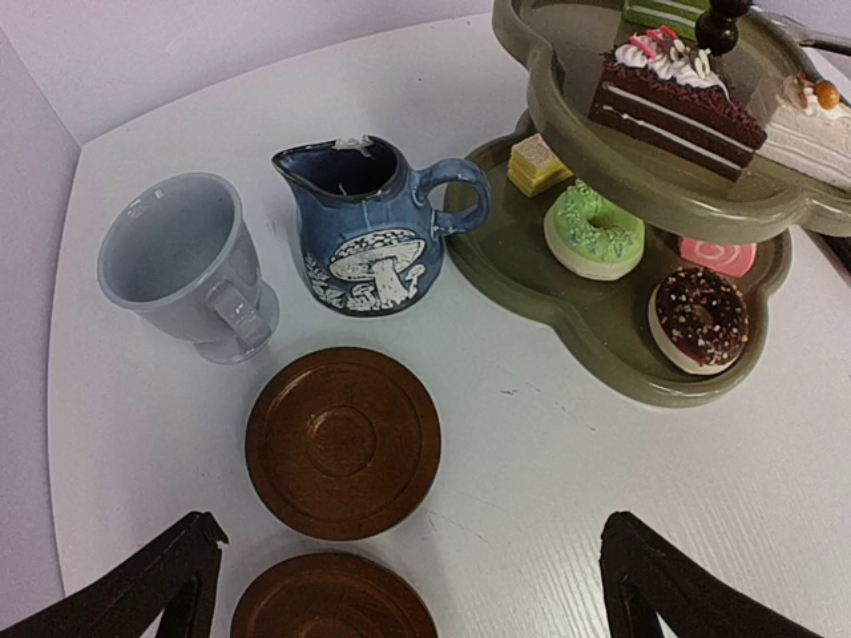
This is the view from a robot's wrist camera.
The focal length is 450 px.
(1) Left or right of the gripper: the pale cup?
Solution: left
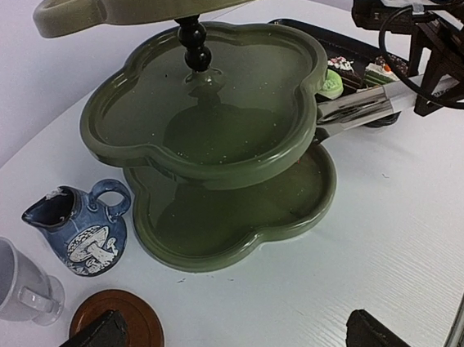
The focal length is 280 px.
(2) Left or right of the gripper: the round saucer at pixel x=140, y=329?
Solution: left
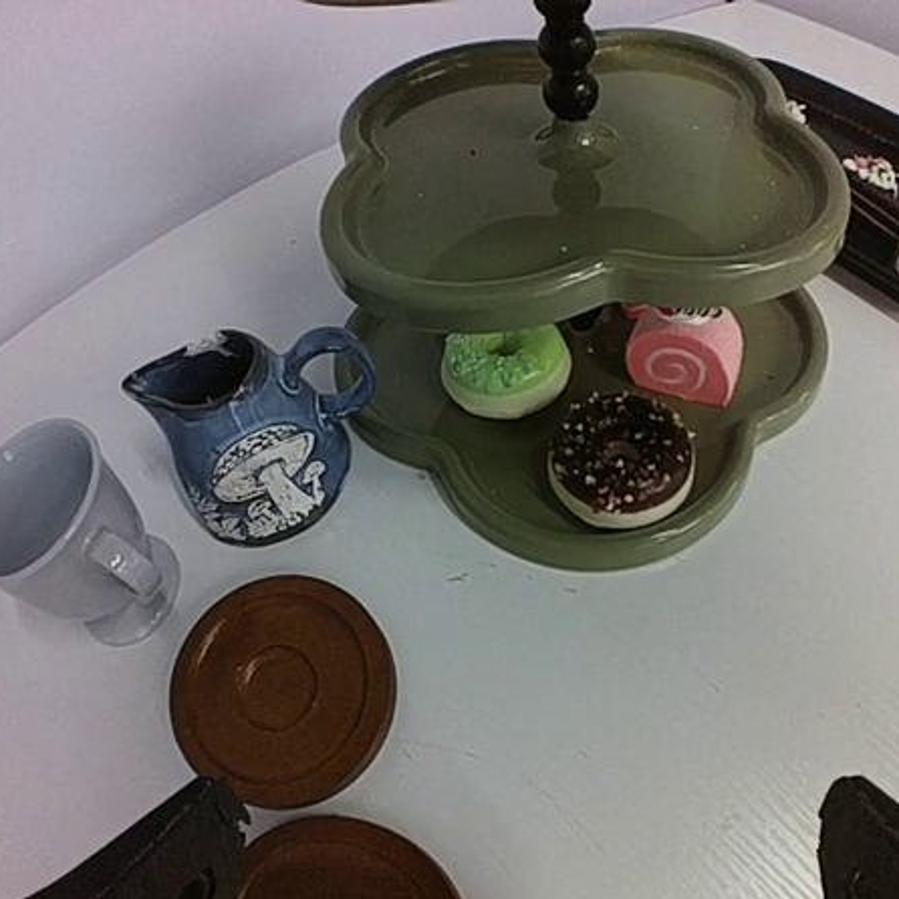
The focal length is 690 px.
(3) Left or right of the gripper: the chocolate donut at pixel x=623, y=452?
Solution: right
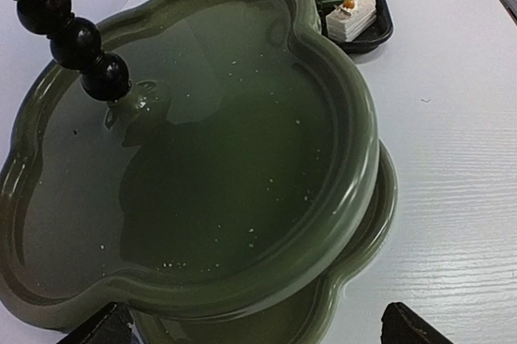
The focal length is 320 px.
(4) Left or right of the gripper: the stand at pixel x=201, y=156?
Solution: left
